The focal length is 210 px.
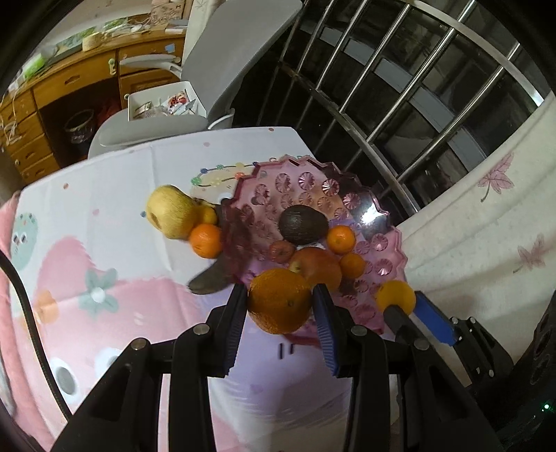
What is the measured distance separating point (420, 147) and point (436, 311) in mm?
365

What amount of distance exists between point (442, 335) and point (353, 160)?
0.466 metres

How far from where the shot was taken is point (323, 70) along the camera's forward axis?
0.448 metres

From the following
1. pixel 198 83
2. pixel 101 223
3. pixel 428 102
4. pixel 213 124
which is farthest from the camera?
pixel 198 83

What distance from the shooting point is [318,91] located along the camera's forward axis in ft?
1.634

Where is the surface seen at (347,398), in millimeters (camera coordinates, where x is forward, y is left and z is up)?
(239, -105, -242)

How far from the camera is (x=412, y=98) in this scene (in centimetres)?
30.8

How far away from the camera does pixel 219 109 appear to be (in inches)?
18.15

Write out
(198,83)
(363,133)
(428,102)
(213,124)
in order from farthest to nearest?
(198,83), (213,124), (363,133), (428,102)

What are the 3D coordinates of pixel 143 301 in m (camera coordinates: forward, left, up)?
(0.224, 0.168, -0.083)

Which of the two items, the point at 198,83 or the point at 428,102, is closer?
the point at 428,102

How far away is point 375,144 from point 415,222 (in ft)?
0.824

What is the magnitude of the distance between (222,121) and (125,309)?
1.599ft

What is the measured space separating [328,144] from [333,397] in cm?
58.4

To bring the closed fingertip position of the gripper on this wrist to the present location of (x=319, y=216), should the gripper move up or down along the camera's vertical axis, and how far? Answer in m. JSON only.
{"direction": "up", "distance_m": 0.062}

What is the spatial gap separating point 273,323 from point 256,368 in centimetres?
16.9

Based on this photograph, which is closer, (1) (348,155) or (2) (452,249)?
(2) (452,249)

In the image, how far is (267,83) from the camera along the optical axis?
67.9 cm

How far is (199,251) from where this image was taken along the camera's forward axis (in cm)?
25.3

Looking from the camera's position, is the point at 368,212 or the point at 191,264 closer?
the point at 191,264

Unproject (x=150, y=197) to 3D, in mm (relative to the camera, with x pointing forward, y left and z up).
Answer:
(226, 154, 47)

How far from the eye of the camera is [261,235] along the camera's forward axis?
0.293 meters

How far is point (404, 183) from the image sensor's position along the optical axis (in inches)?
15.86

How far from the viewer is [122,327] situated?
0.653 ft

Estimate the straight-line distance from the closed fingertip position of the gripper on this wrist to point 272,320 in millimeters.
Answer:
22

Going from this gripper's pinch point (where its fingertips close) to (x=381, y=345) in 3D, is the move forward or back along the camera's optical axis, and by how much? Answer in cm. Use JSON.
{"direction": "back", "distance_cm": 6.5}

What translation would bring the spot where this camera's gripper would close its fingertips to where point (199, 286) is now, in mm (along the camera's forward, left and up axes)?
(111, 93, -26)
